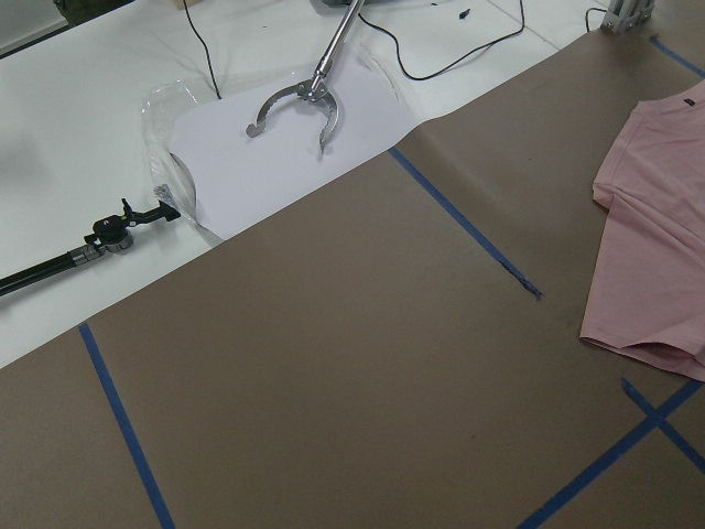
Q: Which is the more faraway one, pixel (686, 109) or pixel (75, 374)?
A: Pixel (686, 109) is further.
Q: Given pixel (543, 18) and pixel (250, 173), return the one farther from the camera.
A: The farther one is pixel (543, 18).
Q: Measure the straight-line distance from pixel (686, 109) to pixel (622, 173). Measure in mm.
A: About 142mm apart.
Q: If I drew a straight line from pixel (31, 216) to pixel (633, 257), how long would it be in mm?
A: Best guess: 783mm.
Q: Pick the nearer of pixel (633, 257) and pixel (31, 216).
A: Pixel (633, 257) is nearer.
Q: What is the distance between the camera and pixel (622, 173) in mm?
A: Close to 593mm.
